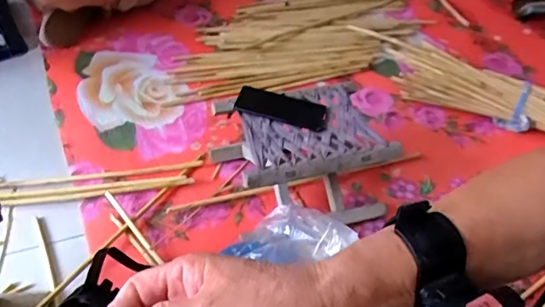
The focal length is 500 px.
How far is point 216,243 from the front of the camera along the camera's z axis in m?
0.899

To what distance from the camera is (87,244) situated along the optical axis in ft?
2.867

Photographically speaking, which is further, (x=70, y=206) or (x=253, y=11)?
(x=253, y=11)

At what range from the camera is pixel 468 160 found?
1.111 meters

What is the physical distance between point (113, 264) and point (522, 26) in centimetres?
150.8

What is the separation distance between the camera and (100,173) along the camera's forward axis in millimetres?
968

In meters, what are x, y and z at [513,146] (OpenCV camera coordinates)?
(0.574, -0.017, 1.181)

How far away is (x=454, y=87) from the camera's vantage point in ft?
4.017

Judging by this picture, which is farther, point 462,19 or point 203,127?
point 462,19

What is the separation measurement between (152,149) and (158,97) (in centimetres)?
16.1

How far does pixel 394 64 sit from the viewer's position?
4.410 feet

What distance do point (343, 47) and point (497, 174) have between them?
3.549ft

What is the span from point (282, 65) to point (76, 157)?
0.574 metres

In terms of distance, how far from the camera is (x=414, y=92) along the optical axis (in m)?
1.245

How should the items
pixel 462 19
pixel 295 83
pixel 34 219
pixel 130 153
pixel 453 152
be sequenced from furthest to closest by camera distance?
pixel 462 19, pixel 295 83, pixel 453 152, pixel 130 153, pixel 34 219

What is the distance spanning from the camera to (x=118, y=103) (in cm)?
111.6

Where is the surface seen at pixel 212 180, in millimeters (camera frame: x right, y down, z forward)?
(-120, 54, 989)

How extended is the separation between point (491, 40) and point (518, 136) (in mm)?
495

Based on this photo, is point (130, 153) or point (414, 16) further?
point (414, 16)

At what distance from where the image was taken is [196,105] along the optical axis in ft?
3.767

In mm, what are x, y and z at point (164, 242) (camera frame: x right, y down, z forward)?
(-191, 157, 879)

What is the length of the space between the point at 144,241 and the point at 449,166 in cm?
65.8

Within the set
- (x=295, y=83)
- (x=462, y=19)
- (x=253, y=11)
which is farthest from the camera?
(x=462, y=19)
